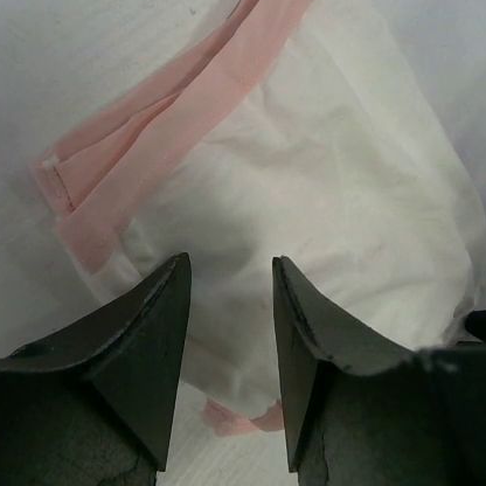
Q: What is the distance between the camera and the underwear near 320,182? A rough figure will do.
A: 187 mm
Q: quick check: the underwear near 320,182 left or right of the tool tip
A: Right
